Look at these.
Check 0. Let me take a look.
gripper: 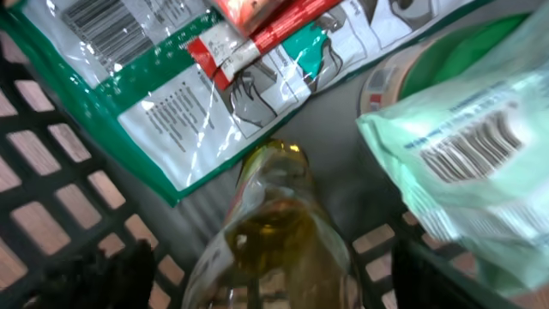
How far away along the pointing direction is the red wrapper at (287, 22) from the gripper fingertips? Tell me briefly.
9.8 cm.
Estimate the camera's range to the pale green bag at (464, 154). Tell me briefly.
7.2 cm or so.
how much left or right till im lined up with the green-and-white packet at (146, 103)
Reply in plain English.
Roughly 7.6 cm to the left for the green-and-white packet at (146, 103).
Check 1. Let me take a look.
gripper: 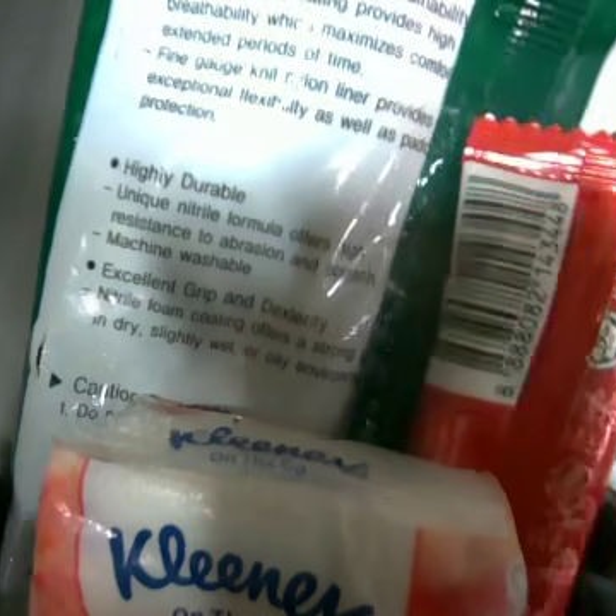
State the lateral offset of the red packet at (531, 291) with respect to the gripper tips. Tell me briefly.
Probably 3.1 cm to the right.
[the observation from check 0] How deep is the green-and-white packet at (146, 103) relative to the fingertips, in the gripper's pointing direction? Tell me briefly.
9.1 cm forward.
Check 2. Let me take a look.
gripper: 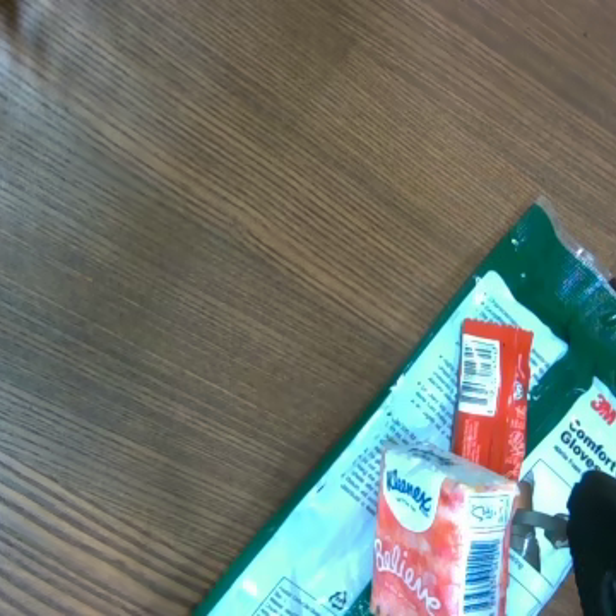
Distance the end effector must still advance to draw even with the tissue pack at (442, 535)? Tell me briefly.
About 6.7 cm, forward only.
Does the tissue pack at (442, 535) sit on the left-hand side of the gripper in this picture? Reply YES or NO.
NO
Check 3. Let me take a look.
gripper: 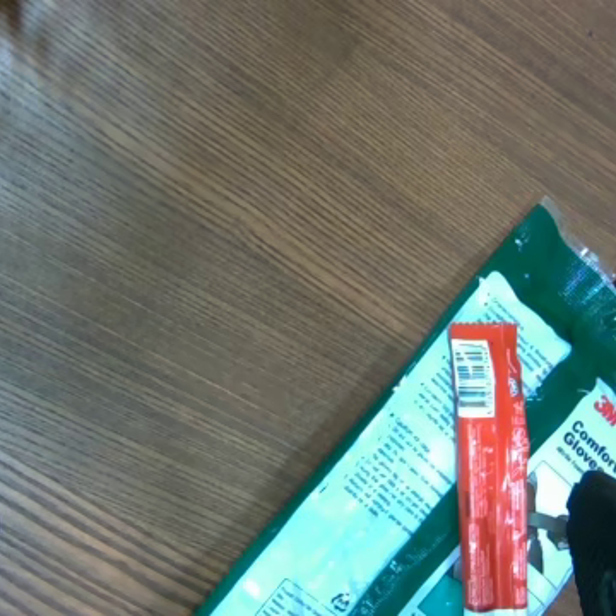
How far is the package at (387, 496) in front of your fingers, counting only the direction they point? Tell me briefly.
Roughly 10.5 cm ahead of the tips.
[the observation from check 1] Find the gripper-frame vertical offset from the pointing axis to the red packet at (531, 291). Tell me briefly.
Around 4.4 cm up, I think.
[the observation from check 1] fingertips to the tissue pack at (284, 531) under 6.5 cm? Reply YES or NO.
YES
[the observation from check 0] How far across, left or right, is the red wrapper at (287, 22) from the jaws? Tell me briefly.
Looks like 0.7 cm to the right.
